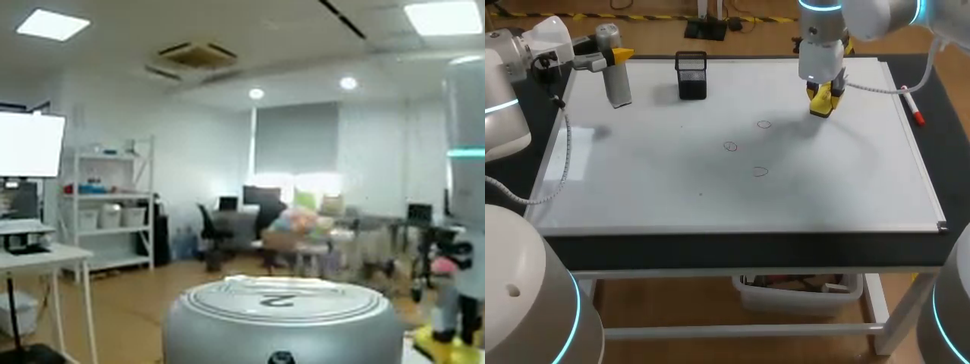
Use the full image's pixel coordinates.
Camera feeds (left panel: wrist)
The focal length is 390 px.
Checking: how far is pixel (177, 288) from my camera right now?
13.2 ft
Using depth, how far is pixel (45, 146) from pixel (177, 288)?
7.9 ft
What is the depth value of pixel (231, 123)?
21.1 ft
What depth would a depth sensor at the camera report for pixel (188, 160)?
19.5 ft
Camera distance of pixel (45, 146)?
6.8 ft
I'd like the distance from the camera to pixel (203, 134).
20.1 ft
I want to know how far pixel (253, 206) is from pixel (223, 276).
5.1 ft
